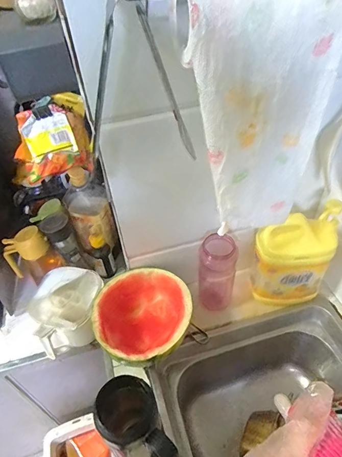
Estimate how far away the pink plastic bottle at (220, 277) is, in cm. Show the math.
Endpoints: (221, 235), (209, 311)
Physical size ≈ 16.1 cm
Size in the image = √((221 − 209)² + (311 − 235)²) = 77 px
Focal length ≈ 340 px
Depth = focal length × physical size / size in the image = 340 × 16.1 / 77 = 71.1 cm
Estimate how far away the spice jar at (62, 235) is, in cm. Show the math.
Endpoints: (47, 216), (81, 266)
Physical size ≈ 14.1 cm
Size in the image = √((81 − 47)² + (266 − 216)²) = 60 px
Depth = focal length × physical size / size in the image = 340 × 14.1 / 60 = 79.9 cm
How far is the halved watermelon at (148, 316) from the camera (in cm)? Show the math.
Endpoints: (91, 316), (191, 316)
Physical size ≈ 20.4 cm
Size in the image = 191 − 91 = 100 px
Depth = focal length × physical size / size in the image = 340 × 20.4 / 100 = 69.4 cm
